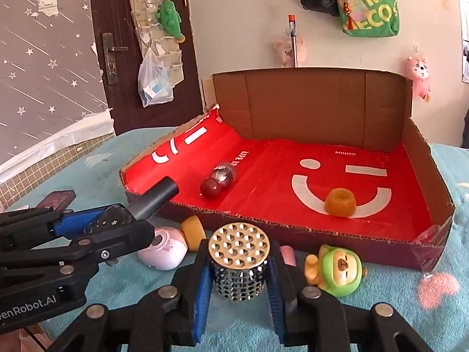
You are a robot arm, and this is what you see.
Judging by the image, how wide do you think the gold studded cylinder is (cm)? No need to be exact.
2
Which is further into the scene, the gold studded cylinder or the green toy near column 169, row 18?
green toy
